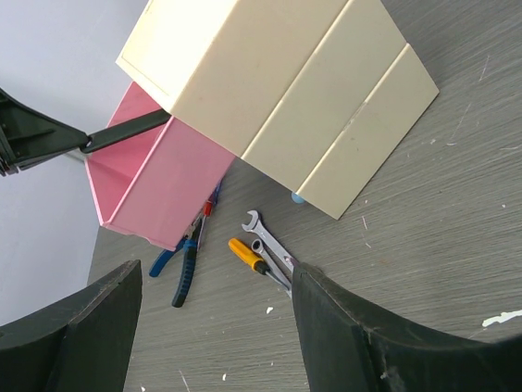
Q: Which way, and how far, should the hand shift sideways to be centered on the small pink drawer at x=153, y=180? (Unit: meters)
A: Left: 0.053 m.
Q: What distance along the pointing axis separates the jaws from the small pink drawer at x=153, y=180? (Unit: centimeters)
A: About 13.7 cm.
